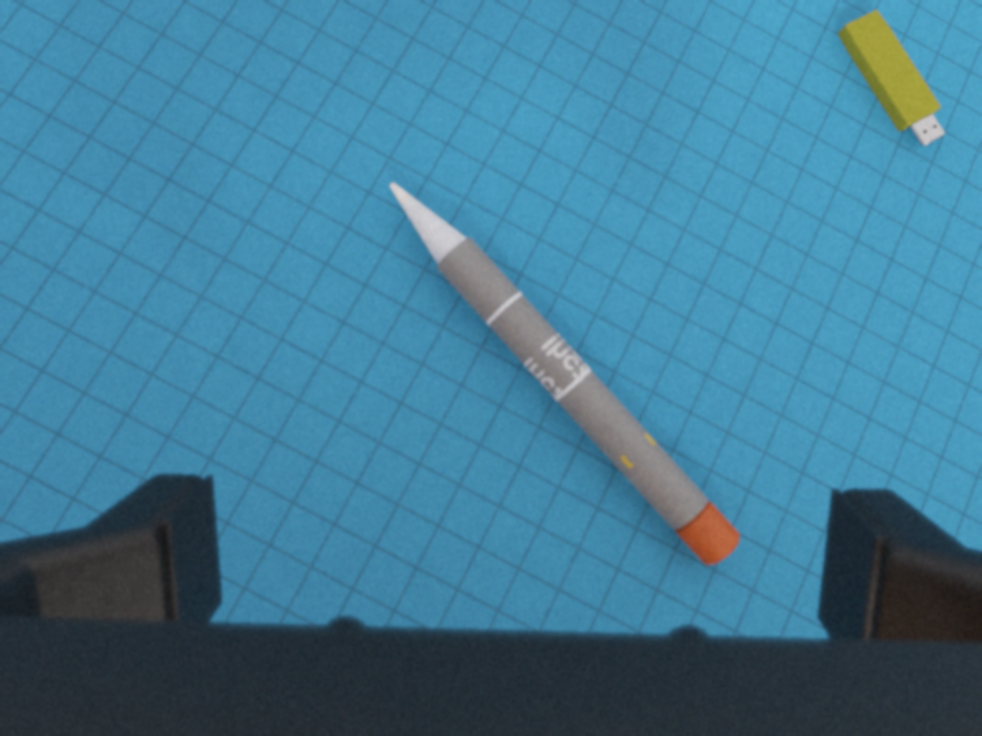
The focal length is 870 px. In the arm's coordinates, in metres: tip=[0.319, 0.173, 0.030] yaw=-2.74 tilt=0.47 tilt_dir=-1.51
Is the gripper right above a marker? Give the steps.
Marker: pixel (574, 386)
Spot straight below the gripper: (467, 542)
Gap right in the image ≈ 0.025 m
Gap up in the image ≈ 0.037 m
Image right, in the arm's axes = (cos(yaw), sin(yaw)) = (cos(-2.74), sin(-2.74)) = (-0.920, -0.391)
Image up, in the arm's axes = (-sin(yaw), cos(yaw)) = (0.391, -0.920)
Move = gap right × image right + gap up × image up = 0.025 × (-0.920, -0.391) + 0.037 × (0.391, -0.920) = (-0.009, -0.044) m
Target = tip + move = (0.319, 0.173) + (-0.009, -0.044) = (0.310, 0.129) m
Distance to move = √((-0.009)² + (-0.044)²) = 0.045 m
Lined up (within 0.02 m)? 0.045 ≥ 0.02, so no
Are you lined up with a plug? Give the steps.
Plug: pixel (892, 77)
Spot straight below the gripper: (467, 542)
Gap right in the image ≈ 0.117 m
Gap up in the image ≈ 0.132 m
Image right, in the arm's axes = (cos(yaw), sin(yaw)) = (cos(-2.74), sin(-2.74)) = (-0.920, -0.391)
Image up, in the arm's axes = (-sin(yaw), cos(yaw)) = (0.391, -0.920)
Move = gap right × image right + gap up × image up = 0.117 × (-0.920, -0.391) + 0.132 × (0.391, -0.920) = (-0.056, -0.167) m
Target = tip + move = (0.319, 0.173) + (-0.056, -0.167) = (0.263, 0.006) m
Distance to move = √((-0.056)² + (-0.167)²) = 0.176 m
Lined up (within 0.02 m)? 0.176 ≥ 0.02, so no
